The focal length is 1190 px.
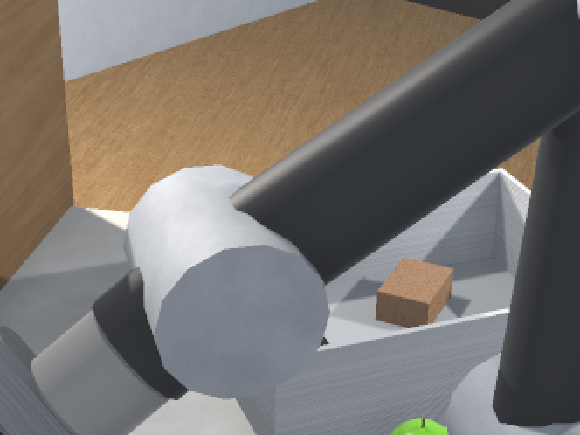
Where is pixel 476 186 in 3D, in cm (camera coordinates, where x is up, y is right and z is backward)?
(3.8, 22.4, -141.9)

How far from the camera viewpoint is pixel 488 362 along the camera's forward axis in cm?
89.4

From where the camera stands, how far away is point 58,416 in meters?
0.71

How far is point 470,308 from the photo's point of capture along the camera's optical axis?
4.465 feet

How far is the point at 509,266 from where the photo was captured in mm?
1435

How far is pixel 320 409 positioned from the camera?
1.10 metres

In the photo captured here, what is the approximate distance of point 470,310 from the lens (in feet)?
4.45

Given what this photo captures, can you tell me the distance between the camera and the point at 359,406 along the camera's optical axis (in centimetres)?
111.1

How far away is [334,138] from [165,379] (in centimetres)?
17.6

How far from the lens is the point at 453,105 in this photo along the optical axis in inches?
27.34

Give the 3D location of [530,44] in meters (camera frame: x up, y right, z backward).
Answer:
(0.102, 0.141, -0.692)

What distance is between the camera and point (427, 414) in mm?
1147

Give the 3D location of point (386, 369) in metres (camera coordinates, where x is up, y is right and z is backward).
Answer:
(-0.142, 0.091, -1.104)
